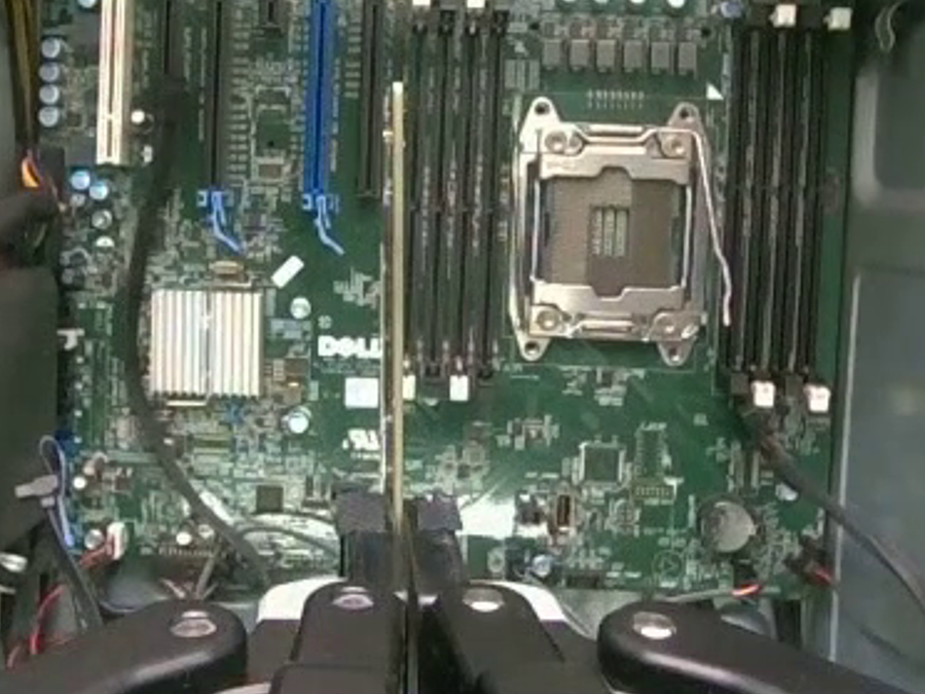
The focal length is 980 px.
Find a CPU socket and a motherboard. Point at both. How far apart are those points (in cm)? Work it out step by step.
CPU socket: at (610, 215), depth ≈ 38.3 cm
Motherboard: at (610, 36), depth ≈ 38.2 cm
Difference in the image plane ≈ 7.0 cm
Depth difference = 38.3 − 38.2 = 0.1 cm
Straight-line distance = √(difference in the image plane² + depth difference²) = √(7.0² + 0.1²) = 7.0 cm
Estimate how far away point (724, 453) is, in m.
0.39
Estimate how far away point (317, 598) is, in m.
0.11
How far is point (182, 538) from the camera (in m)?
0.40
